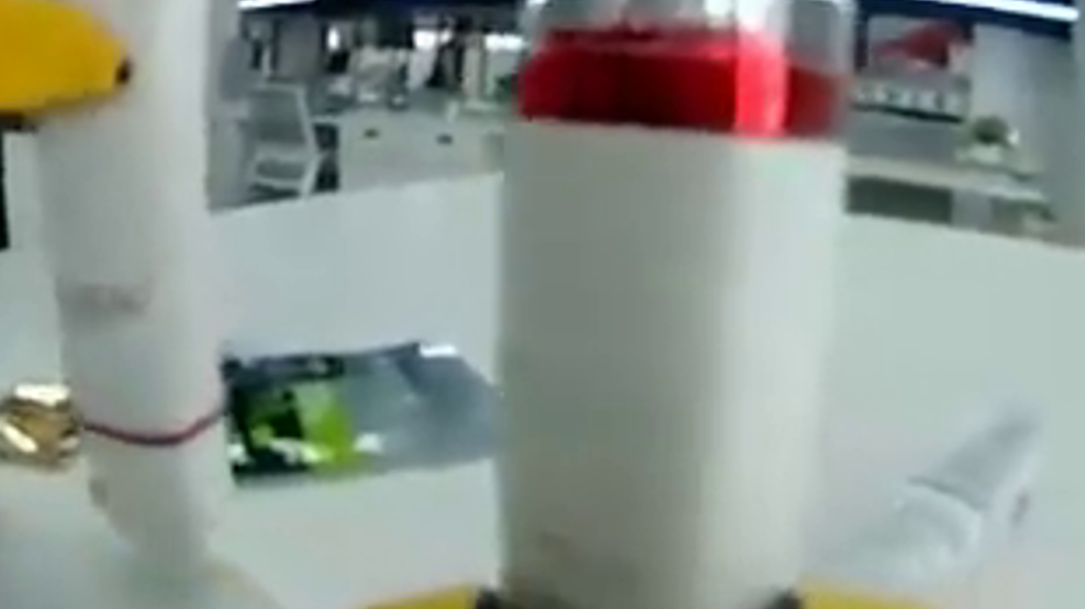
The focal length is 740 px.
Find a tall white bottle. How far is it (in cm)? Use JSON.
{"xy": [670, 152], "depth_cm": 7.4}
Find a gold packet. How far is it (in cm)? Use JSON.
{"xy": [33, 421], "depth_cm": 20.8}
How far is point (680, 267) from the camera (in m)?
0.077
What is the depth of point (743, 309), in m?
0.079
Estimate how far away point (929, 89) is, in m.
4.818
